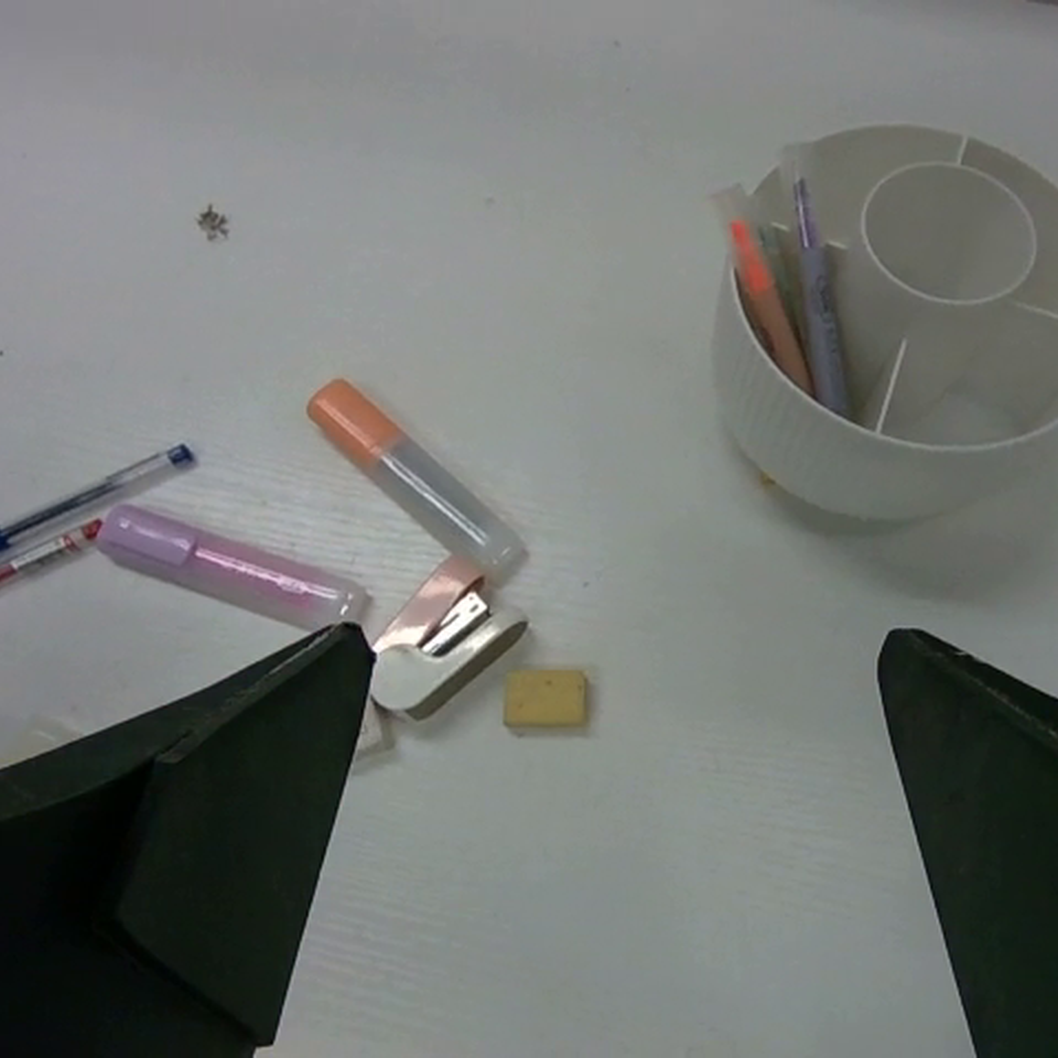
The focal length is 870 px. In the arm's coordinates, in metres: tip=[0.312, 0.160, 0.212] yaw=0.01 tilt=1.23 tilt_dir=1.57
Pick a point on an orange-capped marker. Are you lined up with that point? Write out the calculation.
Orange-capped marker: pixel (411, 474)
Spot straight below the gripper: (613, 774)
Offset right in the picture ≈ -0.089 m
Offset up in the picture ≈ 0.124 m
Picture right, in the arm's axes = (cos(yaw), sin(yaw)) = (cos(0.01), sin(0.01)) = (1.000, 0.010)
Picture up, in the arm's axes = (-sin(yaw), cos(yaw)) = (-0.010, 1.000)
Move = offset right × picture right + offset up × picture up = -0.089 × (1.000, 0.010) + 0.124 × (-0.010, 1.000) = (-0.090, 0.123) m
Goal = tip + move = (0.312, 0.160) + (-0.090, 0.123) = (0.222, 0.283) m
Distance to move = √((-0.090)² + 0.123²) = 0.152 m
Lined up (within 0.02 m)? 0.152 ≥ 0.02, so no
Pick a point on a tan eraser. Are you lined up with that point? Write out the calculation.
Tan eraser: pixel (547, 702)
Spot straight below the gripper: (613, 774)
Offset right in the picture ≈ -0.027 m
Offset up in the picture ≈ 0.026 m
Picture right, in the arm's axes = (cos(yaw), sin(yaw)) = (cos(0.01), sin(0.01)) = (1.000, 0.010)
Picture up, in the arm's axes = (-sin(yaw), cos(yaw)) = (-0.010, 1.000)
Move = offset right × picture right + offset up × picture up = -0.027 × (1.000, 0.010) + 0.026 × (-0.010, 1.000) = (-0.027, 0.026) m
Goal = tip + move = (0.312, 0.160) + (-0.027, 0.026) = (0.285, 0.186) m
Distance to move = √((-0.027)² + 0.026²) = 0.037 m
Lined up (within 0.02 m)? 0.037 ≥ 0.02, so no
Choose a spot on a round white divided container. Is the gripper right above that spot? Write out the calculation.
Round white divided container: pixel (847, 430)
Spot straight below the gripper: (613, 774)
Offset right in the picture ≈ 0.081 m
Offset up in the picture ≈ 0.106 m
Picture right, in the arm's axes = (cos(yaw), sin(yaw)) = (cos(0.01), sin(0.01)) = (1.000, 0.010)
Picture up, in the arm's axes = (-sin(yaw), cos(yaw)) = (-0.010, 1.000)
Move = offset right × picture right + offset up × picture up = 0.081 × (1.000, 0.010) + 0.106 × (-0.010, 1.000) = (0.080, 0.107) m
Goal = tip + move = (0.312, 0.160) + (0.080, 0.107) = (0.392, 0.267) m
Distance to move = √(0.080² + 0.107²) = 0.134 m
Lined up (within 0.02 m)? 0.134 ≥ 0.02, so no
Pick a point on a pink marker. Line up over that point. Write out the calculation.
Pink marker: pixel (225, 565)
Spot straight below the gripper: (613, 774)
Offset right in the picture ≈ -0.163 m
Offset up in the picture ≈ 0.083 m
Picture right, in the arm's axes = (cos(yaw), sin(yaw)) = (cos(0.01), sin(0.01)) = (1.000, 0.010)
Picture up, in the arm's axes = (-sin(yaw), cos(yaw)) = (-0.010, 1.000)
Move = offset right × picture right + offset up × picture up = -0.163 × (1.000, 0.010) + 0.083 × (-0.010, 1.000) = (-0.164, 0.081) m
Goal = tip + move = (0.312, 0.160) + (-0.164, 0.081) = (0.148, 0.241) m
Distance to move = √((-0.164)² + 0.081²) = 0.183 m
Lined up before the move (within 0.02 m)? 0.183 ≥ 0.02, so no
